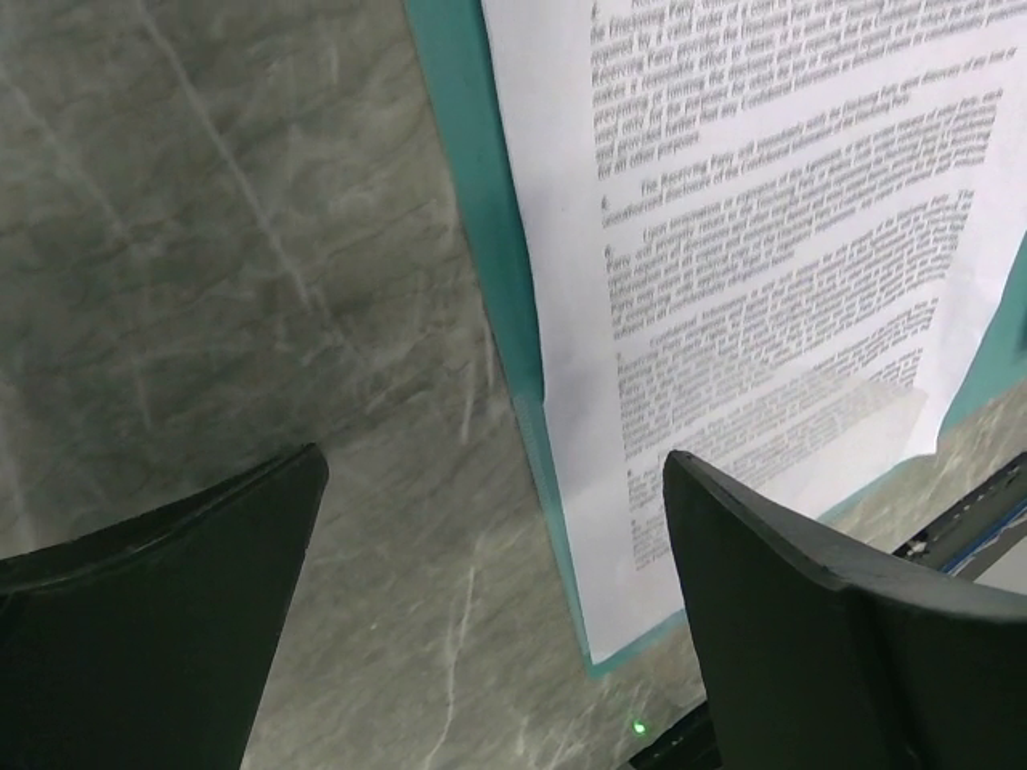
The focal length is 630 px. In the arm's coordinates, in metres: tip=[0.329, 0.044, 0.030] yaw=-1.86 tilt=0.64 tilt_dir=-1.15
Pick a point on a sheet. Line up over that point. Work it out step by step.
Sheet: at (772, 196)
Going straight down, the gripper lands at: (447, 420)
Offset right in the image ≈ 0.107 m
Offset up in the image ≈ 0.050 m
Image right, in the arm's axes = (cos(yaw), sin(yaw)) = (cos(-1.86), sin(-1.86)) = (-0.285, -0.958)
Image up, in the arm's axes = (-sin(yaw), cos(yaw)) = (0.958, -0.285)
Move = offset right * image right + offset up * image up = 0.107 * (-0.285, -0.958) + 0.050 * (0.958, -0.285) = (0.017, -0.117) m
New position = tip + move = (0.329, 0.044) + (0.017, -0.117) = (0.346, -0.073) m
Distance to move = sqrt(0.017^2 + (-0.117)^2) = 0.118 m
Lined up already (within 0.02 m)? 0.118 >= 0.02, so no
